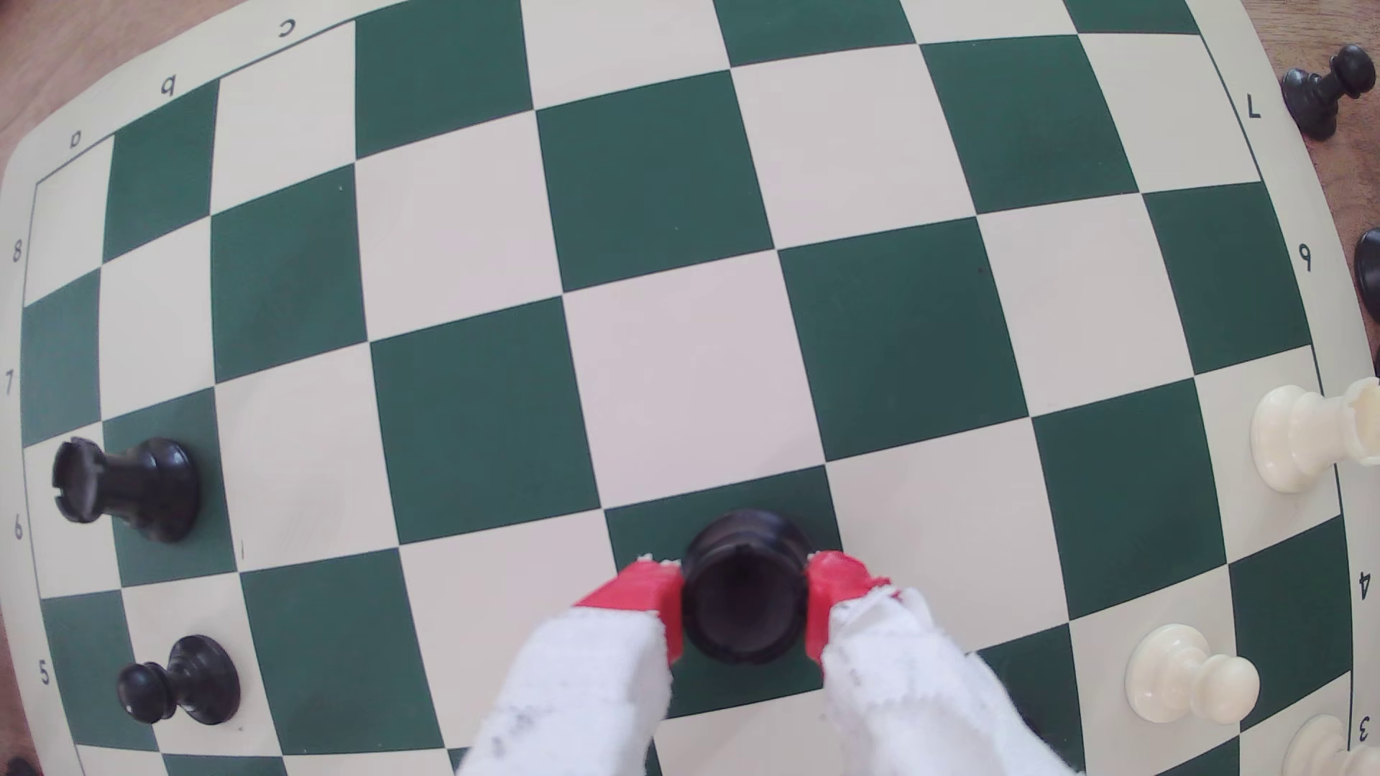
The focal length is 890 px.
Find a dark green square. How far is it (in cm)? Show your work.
Position in the image: (654, 192)
Edge pixels: (549, 200), (751, 158)
Size in the image = √((751 − 549)² + (200 − 158)²) = 206 px
Real size ≈ 3.7 cm
Distance = focal length × real size / size in the image = 890 × 3.7 / 206 = 16.0 cm
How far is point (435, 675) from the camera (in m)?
0.141
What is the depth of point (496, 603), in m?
0.142
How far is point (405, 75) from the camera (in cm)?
15.6
